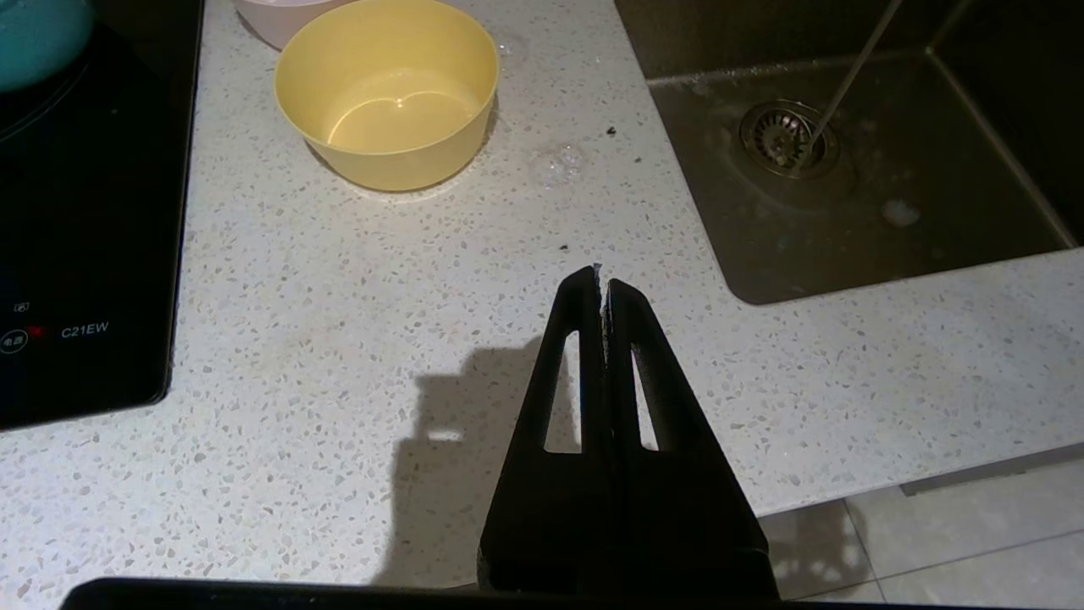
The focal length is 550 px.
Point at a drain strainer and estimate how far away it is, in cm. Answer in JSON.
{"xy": [777, 128], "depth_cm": 65.2}
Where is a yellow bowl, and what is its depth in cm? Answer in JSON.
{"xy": [385, 73], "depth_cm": 36.5}
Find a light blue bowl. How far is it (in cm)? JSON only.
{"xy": [47, 26], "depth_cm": 33.0}
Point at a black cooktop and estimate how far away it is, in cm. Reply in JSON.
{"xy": [96, 128], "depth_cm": 33.3}
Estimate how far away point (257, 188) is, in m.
0.32
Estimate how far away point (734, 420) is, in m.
0.27
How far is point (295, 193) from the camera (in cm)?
32.0
